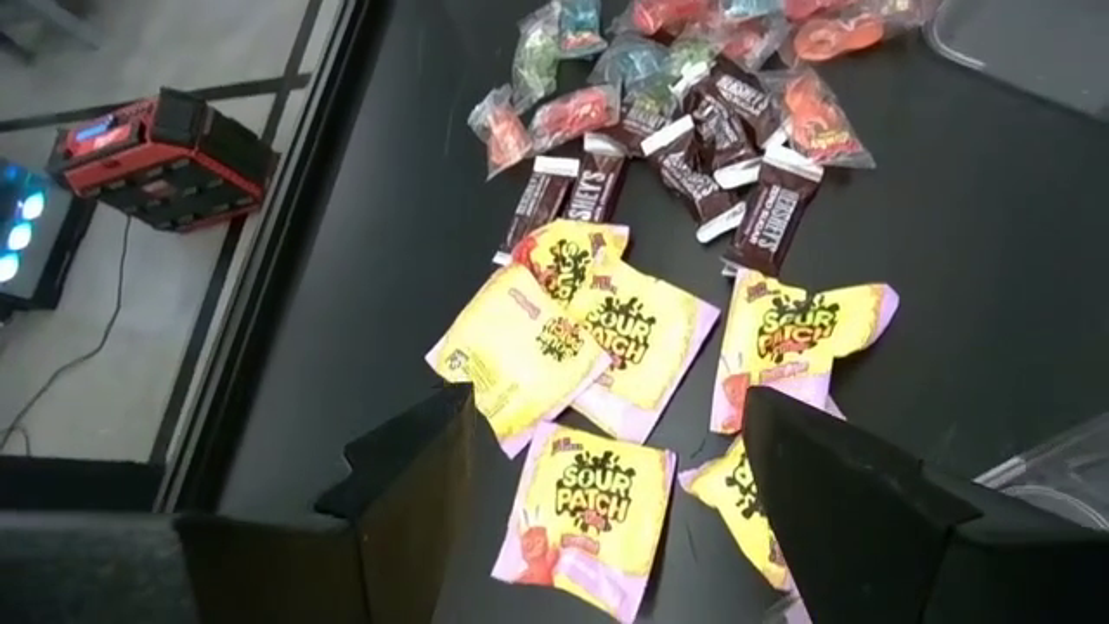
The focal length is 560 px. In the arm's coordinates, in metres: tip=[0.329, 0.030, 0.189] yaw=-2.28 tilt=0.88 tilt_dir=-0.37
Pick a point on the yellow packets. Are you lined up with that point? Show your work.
Yellow packets: pixel (584, 342)
Going straight down, the gripper lands at: (723, 513)
Offset right in the image ≈ -0.058 m
Offset up in the image ≈ 0.087 m
Image right, in the arm's axes = (cos(yaw), sin(yaw)) = (cos(-2.28), sin(-2.28)) = (-0.651, -0.759)
Image up, in the arm's axes = (-sin(yaw), cos(yaw)) = (0.759, -0.651)
Move = offset right · image right + offset up · image up = -0.058 · (-0.651, -0.759) + 0.087 · (0.759, -0.651) = (0.104, -0.013) m
Target = tip + move = (0.329, 0.030) + (0.104, -0.013) = (0.433, 0.017) m
Distance to move = √(0.104² + (-0.013)²) = 0.105 m
Lined up (within 0.02 m)? 0.105 ≥ 0.02, so no
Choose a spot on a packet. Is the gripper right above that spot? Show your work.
Packet: pixel (581, 503)
Going straight down, the gripper lands at: (723, 513)
Offset right in the image ≈ -0.063 m
Offset up in the image ≈ 0.008 m
Image right, in the arm's axes = (cos(yaw), sin(yaw)) = (cos(-2.28), sin(-2.28)) = (-0.651, -0.759)
Image up, in the arm's axes = (-sin(yaw), cos(yaw)) = (0.759, -0.651)
Move = offset right · image right + offset up · image up = -0.063 · (-0.651, -0.759) + 0.008 · (0.759, -0.651) = (0.047, 0.043) m
Target = tip + move = (0.329, 0.030) + (0.047, 0.043) = (0.376, 0.073) m
Distance to move = √(0.047² + 0.043²) = 0.064 m
Lined up (within 0.02 m)? 0.064 ≥ 0.02, so no
